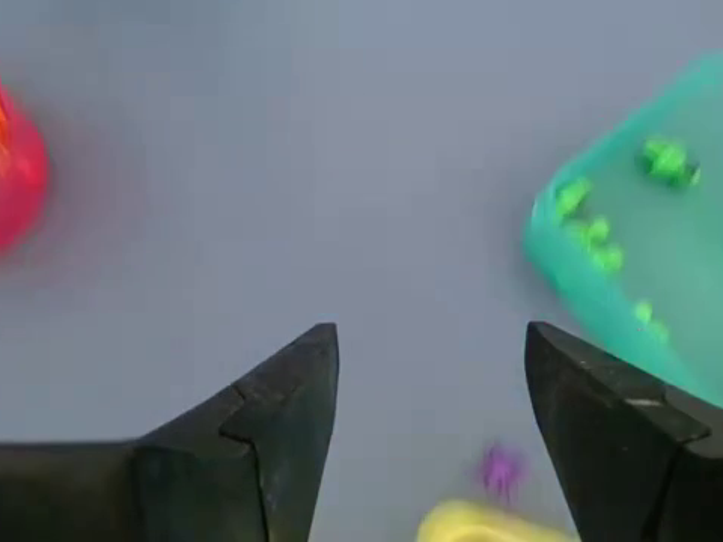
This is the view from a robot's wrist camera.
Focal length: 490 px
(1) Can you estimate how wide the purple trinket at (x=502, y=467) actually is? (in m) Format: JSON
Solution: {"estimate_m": 0.02}
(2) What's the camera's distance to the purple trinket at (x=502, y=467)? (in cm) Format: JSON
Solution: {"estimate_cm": 26}
